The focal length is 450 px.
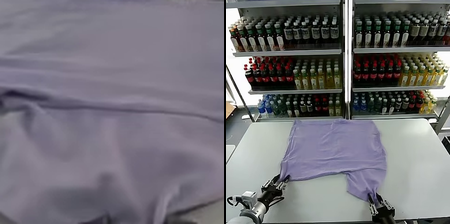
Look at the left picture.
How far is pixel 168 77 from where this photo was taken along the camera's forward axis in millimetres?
415

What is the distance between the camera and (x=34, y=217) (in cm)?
27.2

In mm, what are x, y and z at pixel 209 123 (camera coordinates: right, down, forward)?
(75, 9, 347)

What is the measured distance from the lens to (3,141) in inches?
12.88

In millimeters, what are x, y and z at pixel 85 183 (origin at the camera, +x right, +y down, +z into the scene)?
(-16, 45, 281)

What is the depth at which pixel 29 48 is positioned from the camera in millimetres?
482

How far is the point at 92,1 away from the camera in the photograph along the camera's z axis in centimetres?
63.0

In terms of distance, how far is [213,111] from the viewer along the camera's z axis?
1.181 feet

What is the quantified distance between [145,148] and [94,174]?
0.04 m

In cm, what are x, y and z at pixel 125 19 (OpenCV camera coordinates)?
(1.6, -11.2, 56.3)

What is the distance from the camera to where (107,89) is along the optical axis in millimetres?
392

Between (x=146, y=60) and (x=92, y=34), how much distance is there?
0.10 metres

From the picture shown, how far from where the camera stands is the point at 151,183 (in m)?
0.28

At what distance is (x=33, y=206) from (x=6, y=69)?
0.627 ft

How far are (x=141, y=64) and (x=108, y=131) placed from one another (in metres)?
0.12

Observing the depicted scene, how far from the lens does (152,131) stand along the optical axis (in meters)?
0.33
